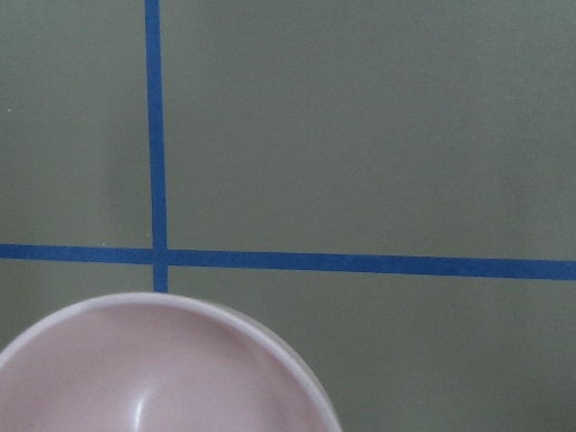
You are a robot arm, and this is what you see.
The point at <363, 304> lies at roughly 29.4 centimetres from the camera.
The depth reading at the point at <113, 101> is 33.4 centimetres.
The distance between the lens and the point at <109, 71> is 33.3 centimetres.
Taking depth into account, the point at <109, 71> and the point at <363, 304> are 21.5 centimetres apart.
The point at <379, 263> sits 29.0 centimetres from the camera.
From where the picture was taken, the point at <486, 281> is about 27.5 centimetres away.
